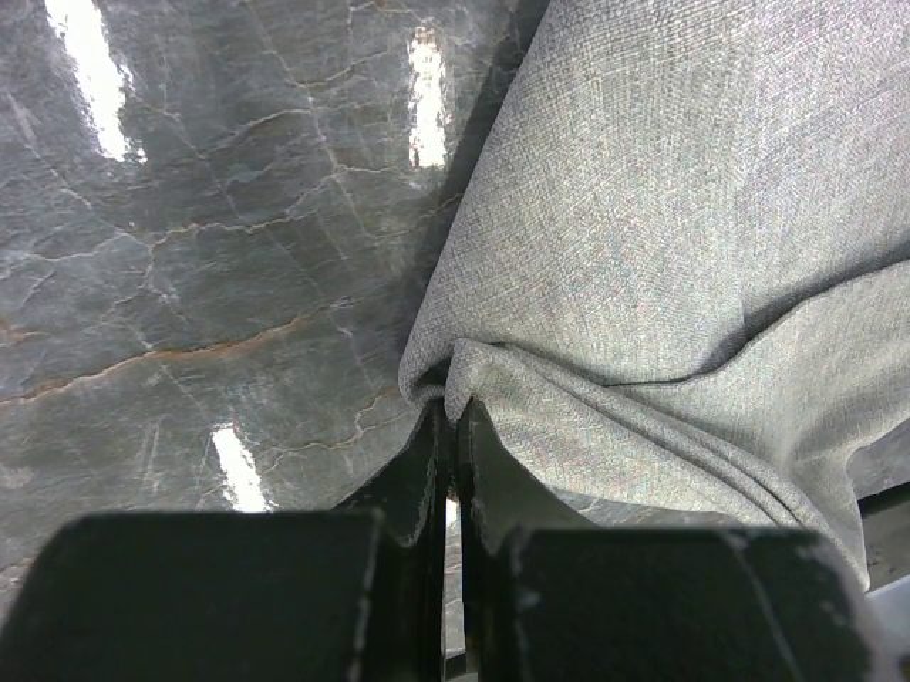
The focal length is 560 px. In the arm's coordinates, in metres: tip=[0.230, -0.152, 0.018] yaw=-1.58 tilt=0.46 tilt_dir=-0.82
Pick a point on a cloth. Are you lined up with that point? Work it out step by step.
Cloth: pixel (668, 299)
Going straight down, the gripper lands at: (445, 391)
Error right in the picture ≈ 0.073 m
Error up in the picture ≈ 0.016 m
Picture right, in the arm's axes = (cos(yaw), sin(yaw)) = (cos(-1.58), sin(-1.58)) = (-0.009, -1.000)
Picture up, in the arm's axes = (-sin(yaw), cos(yaw)) = (1.000, -0.009)
Move = error right * picture right + error up * picture up = 0.073 * (-0.009, -1.000) + 0.016 * (1.000, -0.009) = (0.015, -0.073) m
New position = tip + move = (0.230, -0.152) + (0.015, -0.073) = (0.245, -0.225) m
Length of the move = sqrt(0.015^2 + (-0.073)^2) = 0.075 m
Lined up (within 0.02 m)? 0.075 >= 0.02, so no
